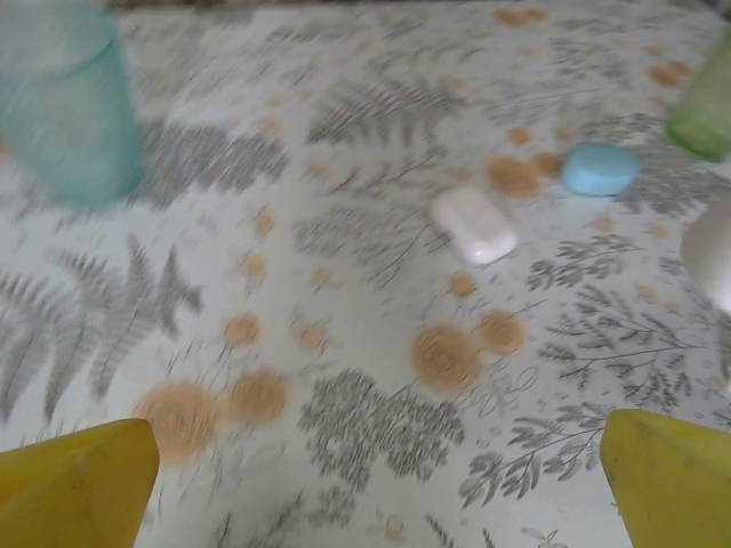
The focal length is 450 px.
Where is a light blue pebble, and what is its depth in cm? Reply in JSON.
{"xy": [597, 168], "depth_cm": 33.8}
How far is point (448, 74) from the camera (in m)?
0.421
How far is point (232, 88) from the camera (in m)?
0.362
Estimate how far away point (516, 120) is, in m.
0.398
